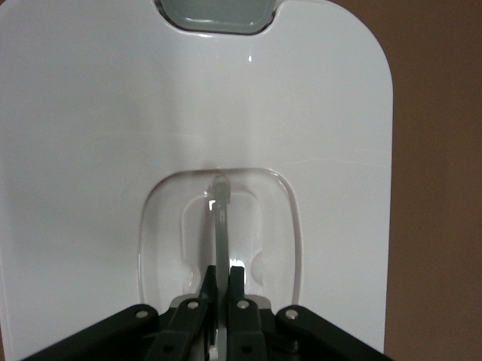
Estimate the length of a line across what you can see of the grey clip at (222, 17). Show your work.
Actual size: about 5.8 cm
Endpoints: (165, 17), (273, 17)
Size in the image = 273 - 165 = 108 px
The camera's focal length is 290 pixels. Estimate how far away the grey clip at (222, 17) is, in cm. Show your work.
Distance from the camera = focal length * actual size / size in the image = 290 * 5.8 / 108 = 15.6 cm
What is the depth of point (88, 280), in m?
0.16
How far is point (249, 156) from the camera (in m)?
0.17
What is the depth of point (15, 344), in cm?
15.3
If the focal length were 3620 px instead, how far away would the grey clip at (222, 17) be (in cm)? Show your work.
Distance from the camera = focal length * actual size / size in the image = 3620 * 5.8 / 108 = 194.4 cm
